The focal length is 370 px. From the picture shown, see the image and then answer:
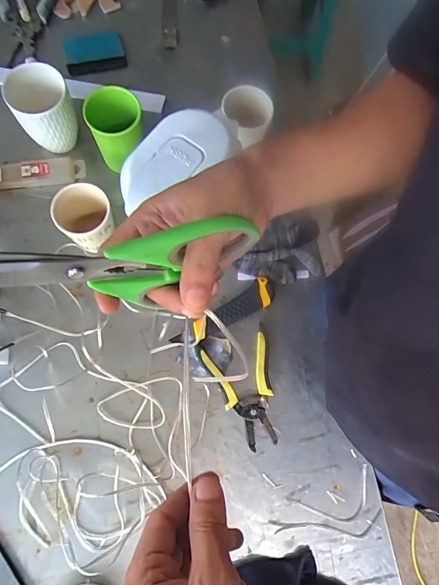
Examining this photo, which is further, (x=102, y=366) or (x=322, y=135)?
(x=102, y=366)

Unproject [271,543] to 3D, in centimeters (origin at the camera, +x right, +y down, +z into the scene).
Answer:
(6.8, 32.7, 46.6)

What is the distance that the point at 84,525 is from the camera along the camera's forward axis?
46.3 cm

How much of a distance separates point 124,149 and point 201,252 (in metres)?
0.36

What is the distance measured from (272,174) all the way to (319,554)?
1.588ft

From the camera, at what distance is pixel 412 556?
3.756 feet

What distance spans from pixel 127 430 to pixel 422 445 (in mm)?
358

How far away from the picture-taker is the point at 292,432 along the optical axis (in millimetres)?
504

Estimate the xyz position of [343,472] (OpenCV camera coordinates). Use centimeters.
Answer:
(17.1, 24.9, 49.8)

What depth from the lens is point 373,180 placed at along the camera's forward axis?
1.063 ft

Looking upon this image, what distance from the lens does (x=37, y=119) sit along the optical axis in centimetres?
49.0

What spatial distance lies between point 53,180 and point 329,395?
499 mm

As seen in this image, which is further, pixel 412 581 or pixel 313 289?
pixel 412 581

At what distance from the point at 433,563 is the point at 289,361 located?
3.815 feet

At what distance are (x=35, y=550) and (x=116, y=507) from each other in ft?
0.37

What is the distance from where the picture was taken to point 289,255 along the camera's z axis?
0.55 meters

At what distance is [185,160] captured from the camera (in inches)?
15.12

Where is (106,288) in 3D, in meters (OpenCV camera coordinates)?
(-0.069, -0.002, 0.225)

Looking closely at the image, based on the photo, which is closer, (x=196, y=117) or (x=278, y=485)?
(x=196, y=117)

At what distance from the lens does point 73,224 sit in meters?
0.53

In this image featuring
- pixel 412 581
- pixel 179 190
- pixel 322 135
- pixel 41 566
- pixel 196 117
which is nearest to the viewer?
pixel 179 190

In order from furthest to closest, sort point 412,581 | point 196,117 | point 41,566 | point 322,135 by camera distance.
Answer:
point 412,581 → point 41,566 → point 196,117 → point 322,135

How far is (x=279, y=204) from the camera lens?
295mm
